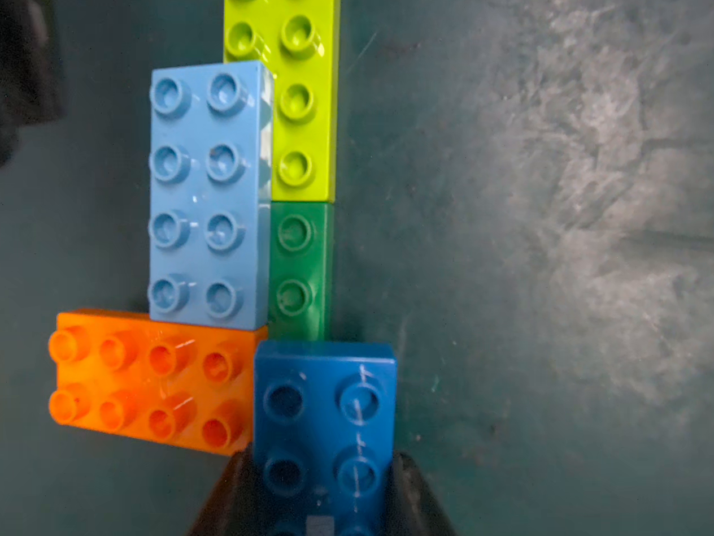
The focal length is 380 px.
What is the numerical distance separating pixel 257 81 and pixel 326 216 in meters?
0.034

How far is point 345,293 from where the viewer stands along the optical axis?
0.110 metres

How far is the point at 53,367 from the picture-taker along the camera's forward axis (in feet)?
0.422

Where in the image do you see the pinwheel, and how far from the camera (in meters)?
(208, 193), 0.088 meters

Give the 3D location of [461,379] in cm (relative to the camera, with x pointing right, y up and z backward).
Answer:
(2.8, -2.9, -10.8)

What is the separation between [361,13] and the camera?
107mm

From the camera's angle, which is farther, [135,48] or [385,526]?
[135,48]

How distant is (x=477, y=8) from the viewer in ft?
0.338

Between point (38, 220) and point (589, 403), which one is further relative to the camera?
point (38, 220)

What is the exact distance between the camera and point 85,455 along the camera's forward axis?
0.420ft

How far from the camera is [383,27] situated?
0.106 m

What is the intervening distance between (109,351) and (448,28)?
0.393 feet

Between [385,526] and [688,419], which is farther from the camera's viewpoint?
[688,419]

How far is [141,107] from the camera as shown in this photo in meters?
0.118

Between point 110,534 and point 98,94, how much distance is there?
0.143 meters

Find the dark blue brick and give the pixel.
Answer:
(325, 403)

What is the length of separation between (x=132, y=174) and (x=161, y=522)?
4.34 inches

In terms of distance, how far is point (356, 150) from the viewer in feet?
0.355

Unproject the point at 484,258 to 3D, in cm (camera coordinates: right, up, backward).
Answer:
(3.4, 0.3, -10.6)
